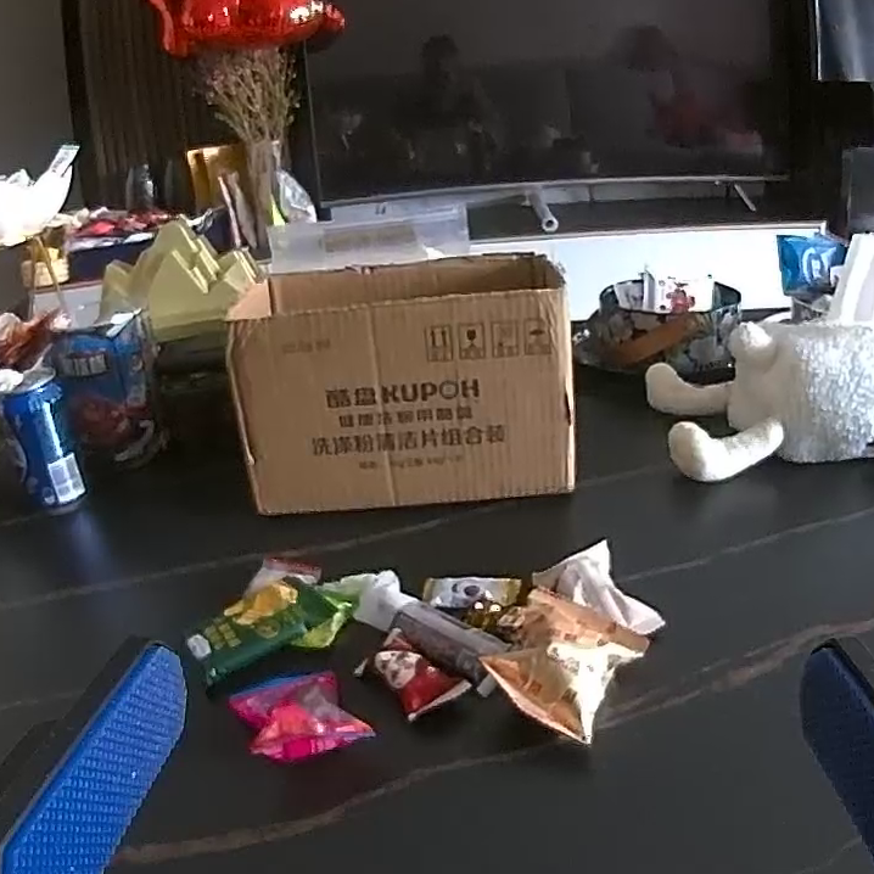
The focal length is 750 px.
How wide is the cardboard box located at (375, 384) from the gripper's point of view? About 0.228 metres across.
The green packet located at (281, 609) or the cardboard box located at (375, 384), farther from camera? That's the cardboard box.
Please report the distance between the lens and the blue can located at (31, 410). Close to 0.517 metres.
